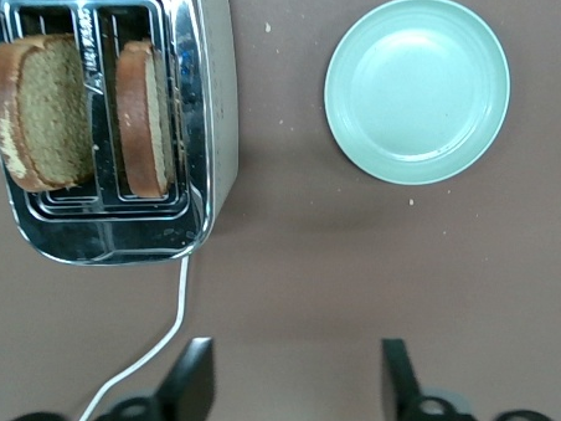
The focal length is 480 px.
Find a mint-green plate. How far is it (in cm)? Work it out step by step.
Location: (417, 81)
Endpoints: (325, 90), (509, 90)
Apparent span = 509 − 325 = 184 px
Physical span ≈ 19.7 cm
Distance = focal length × physical span / apparent span = 480 × 19.7 / 184 = 51.4 cm
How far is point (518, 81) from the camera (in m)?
0.536
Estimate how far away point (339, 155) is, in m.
0.545
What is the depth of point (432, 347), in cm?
62.0
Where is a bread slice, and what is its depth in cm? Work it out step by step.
Location: (34, 73)
Endpoints: (28, 36), (48, 189)
Apparent span = √((48 − 28)² + (189 − 36)²) = 154 px
Physical span ≈ 10.0 cm
Distance = focal length × physical span / apparent span = 480 × 10.0 / 154 = 31.2 cm
